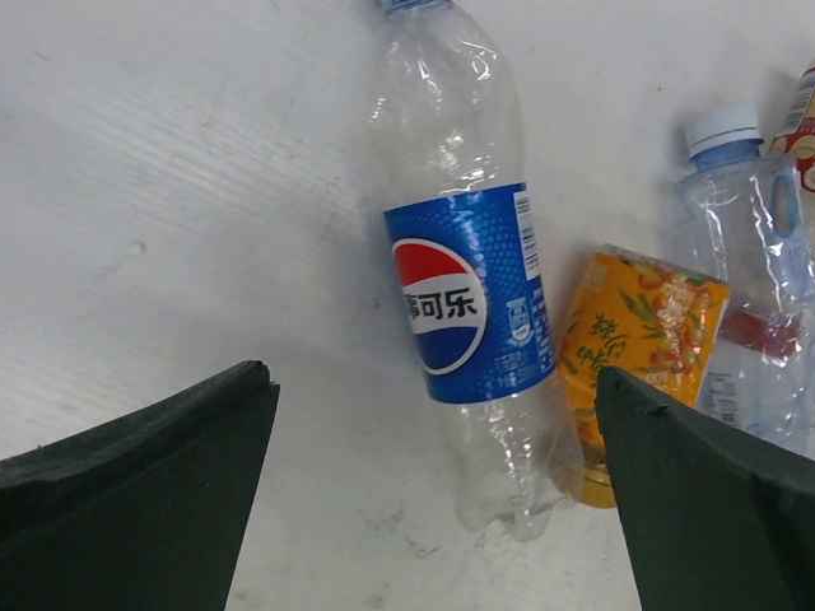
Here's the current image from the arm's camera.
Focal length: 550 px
- What depth does the camera see the bottle near (447, 139) at, in m? Round it. Number only.
= 0.20
